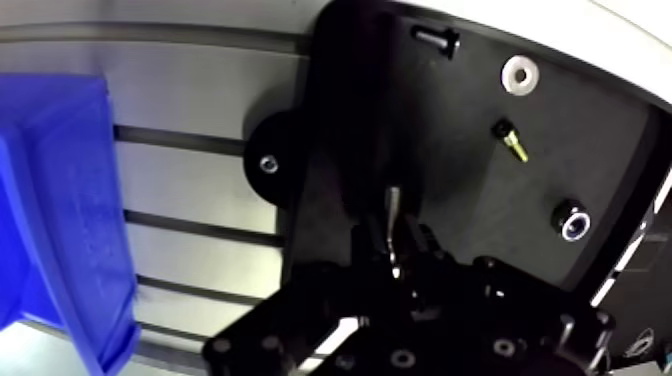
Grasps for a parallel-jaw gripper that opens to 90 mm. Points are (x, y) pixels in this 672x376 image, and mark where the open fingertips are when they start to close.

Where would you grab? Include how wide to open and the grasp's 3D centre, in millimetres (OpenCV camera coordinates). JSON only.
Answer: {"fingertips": [[477, 161], [541, 124]], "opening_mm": 36, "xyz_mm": [86, -22, 158]}

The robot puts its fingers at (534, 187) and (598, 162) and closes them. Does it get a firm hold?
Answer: No

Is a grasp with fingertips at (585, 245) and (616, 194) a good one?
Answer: No

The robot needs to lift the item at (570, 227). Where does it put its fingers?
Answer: [[540, 240], [595, 190]]

